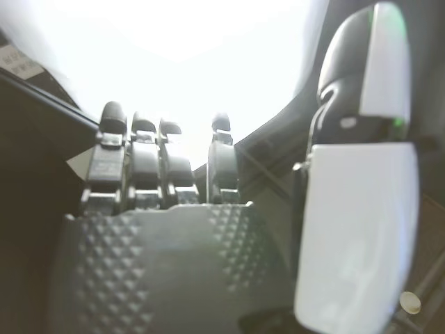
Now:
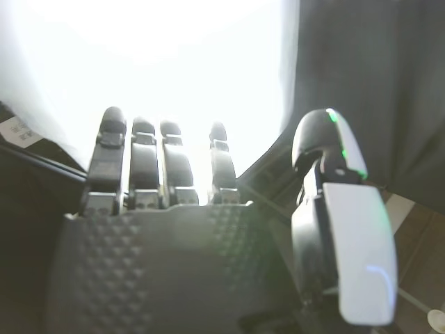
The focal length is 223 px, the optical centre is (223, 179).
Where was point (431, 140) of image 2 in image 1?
out of view
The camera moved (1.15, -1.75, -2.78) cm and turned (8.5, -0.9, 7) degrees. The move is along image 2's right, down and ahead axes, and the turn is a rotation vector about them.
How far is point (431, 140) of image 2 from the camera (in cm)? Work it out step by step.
In image 1: out of view, so can't triangulate
Estimated depth ≈ 58.3 cm
